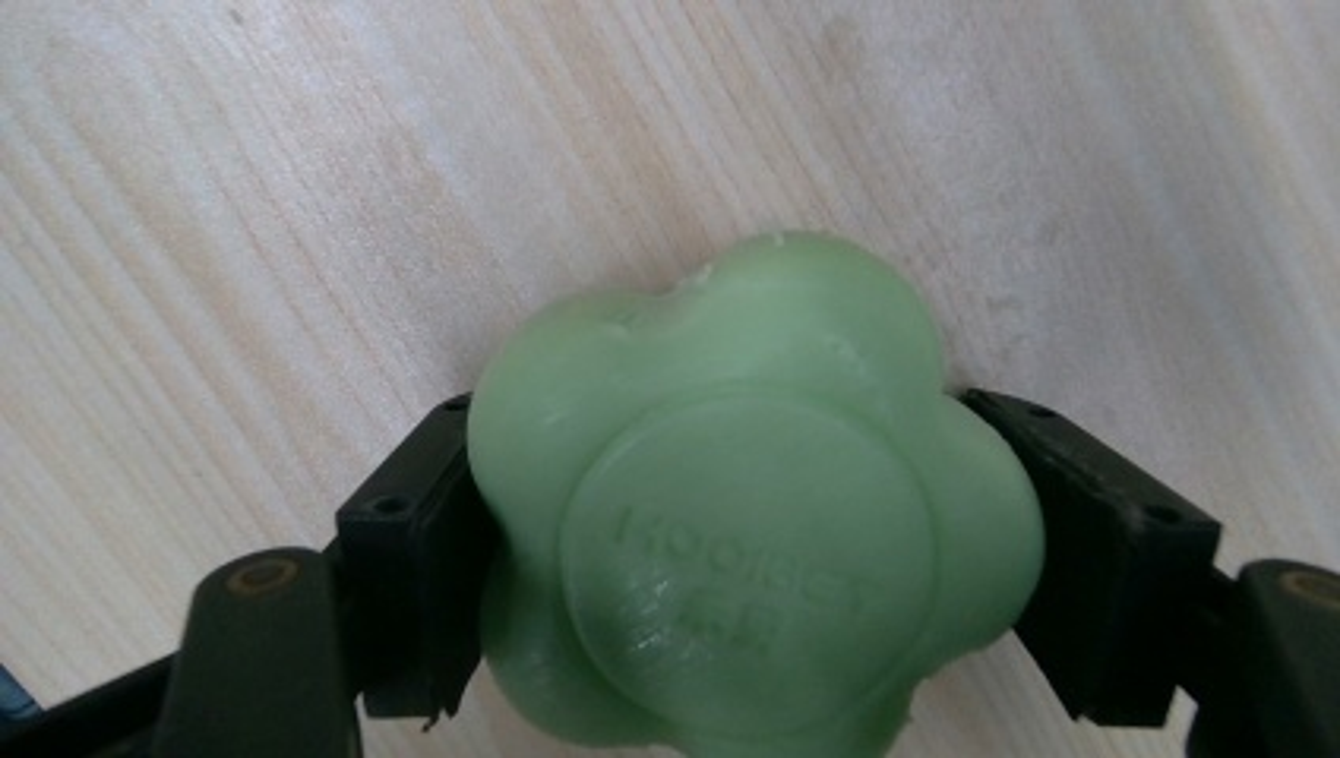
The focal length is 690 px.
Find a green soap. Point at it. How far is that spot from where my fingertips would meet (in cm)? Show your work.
Where the fingertips would meet: at (723, 418), depth ≈ 11.2 cm
Green soap: at (766, 513), depth ≈ 6.3 cm
Ahead = object depth - fingertip depth = 6.3 - 11.2 = -4.9 cm
Right of the fingertips ≈ 0.0 cm
Down from the fingertips ≈ 0.6 cm
Total distance = √(ahead² + right² + down²) = √((-4.9)² + 0.0² + 0.6²) = 4.9 cm
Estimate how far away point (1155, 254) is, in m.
0.097
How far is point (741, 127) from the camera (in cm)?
9.3
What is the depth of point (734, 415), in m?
0.063
